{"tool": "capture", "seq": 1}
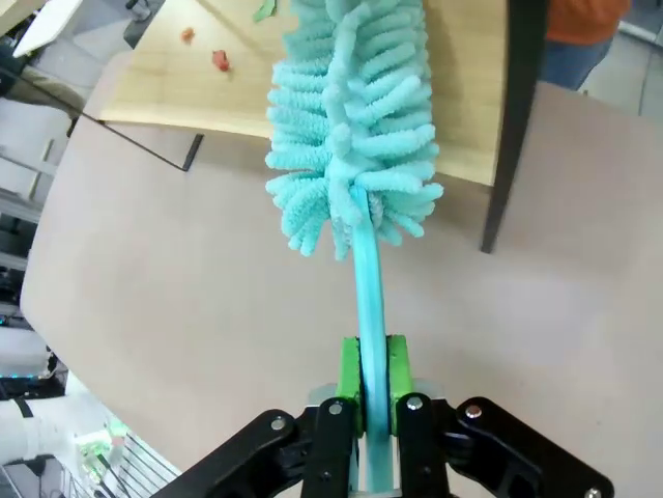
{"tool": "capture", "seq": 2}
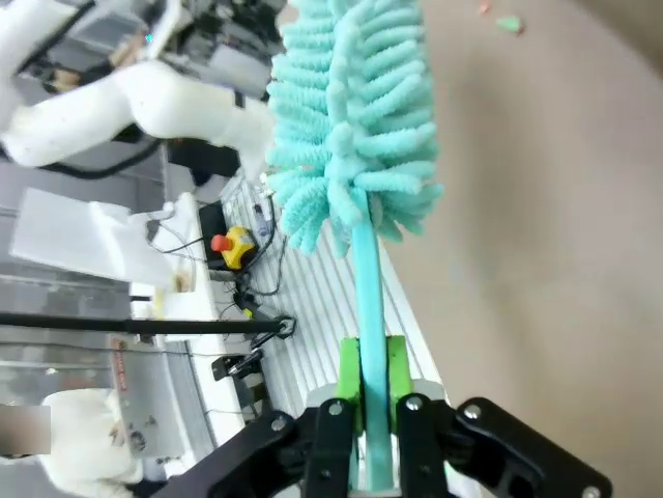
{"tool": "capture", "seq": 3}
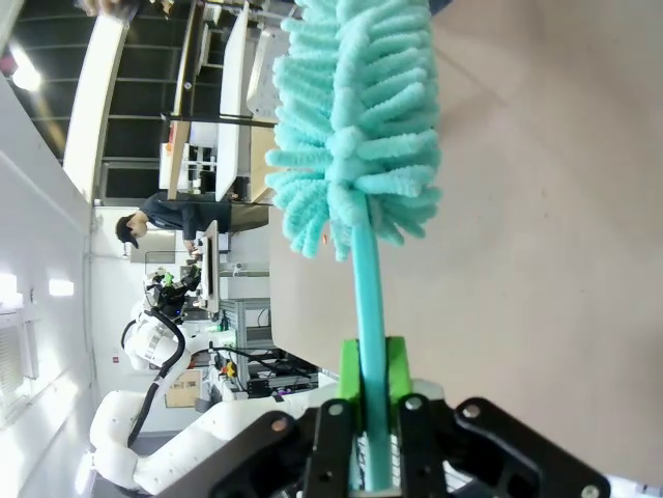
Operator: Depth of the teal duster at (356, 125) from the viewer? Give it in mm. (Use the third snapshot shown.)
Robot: 136
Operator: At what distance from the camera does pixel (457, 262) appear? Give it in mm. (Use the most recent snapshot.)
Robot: 485
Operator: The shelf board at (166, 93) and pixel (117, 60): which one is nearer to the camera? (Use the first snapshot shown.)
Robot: shelf board at (166, 93)
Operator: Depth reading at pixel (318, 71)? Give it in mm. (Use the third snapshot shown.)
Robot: 147
